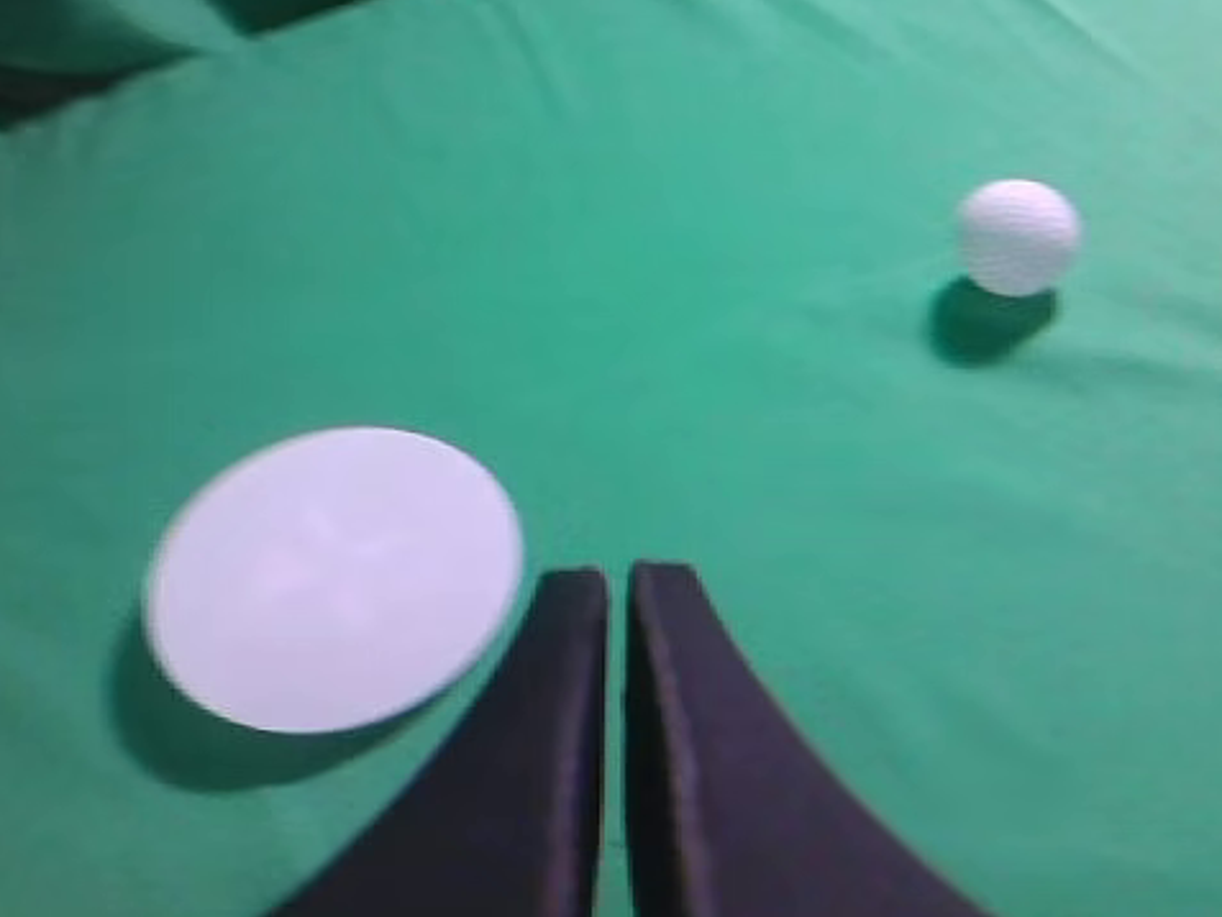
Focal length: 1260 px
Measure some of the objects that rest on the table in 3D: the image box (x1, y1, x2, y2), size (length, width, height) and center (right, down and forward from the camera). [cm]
- white ball: [958, 179, 1081, 297], [3.7, 2.4, 3.8], [13.8, -7.0, 42.5] cm

